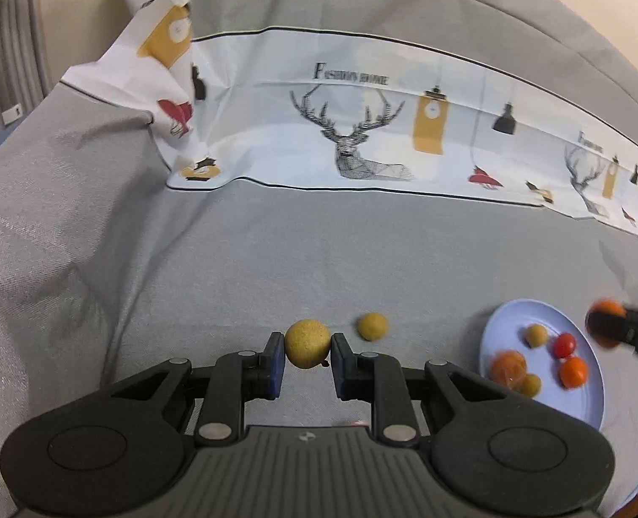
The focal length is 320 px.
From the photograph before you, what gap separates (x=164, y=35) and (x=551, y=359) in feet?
1.97

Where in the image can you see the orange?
(609, 309)

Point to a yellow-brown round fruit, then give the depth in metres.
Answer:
(306,343), 0.137 metres

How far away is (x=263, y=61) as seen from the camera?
40.4cm

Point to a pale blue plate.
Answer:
[591, 403]

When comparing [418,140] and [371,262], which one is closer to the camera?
[371,262]

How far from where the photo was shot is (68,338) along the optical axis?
165 mm

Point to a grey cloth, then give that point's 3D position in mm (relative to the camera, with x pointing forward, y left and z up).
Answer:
[318, 244], at (348, 1, 16)

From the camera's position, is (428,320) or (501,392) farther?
(428,320)

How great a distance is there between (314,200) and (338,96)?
20.7 cm

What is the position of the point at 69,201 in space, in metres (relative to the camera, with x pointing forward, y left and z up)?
(0.169, 0.177, 0.042)

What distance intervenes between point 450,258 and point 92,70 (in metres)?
0.48

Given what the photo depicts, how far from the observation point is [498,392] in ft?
0.23

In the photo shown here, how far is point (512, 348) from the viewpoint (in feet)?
0.93

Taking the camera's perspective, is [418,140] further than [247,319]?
Yes

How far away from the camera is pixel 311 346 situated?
0.449 feet

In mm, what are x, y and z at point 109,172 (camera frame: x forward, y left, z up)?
(216, 177, 75)

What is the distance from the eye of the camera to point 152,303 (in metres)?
0.27

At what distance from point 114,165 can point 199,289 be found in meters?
0.14

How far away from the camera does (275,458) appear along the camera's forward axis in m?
0.05

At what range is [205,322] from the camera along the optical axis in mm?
268
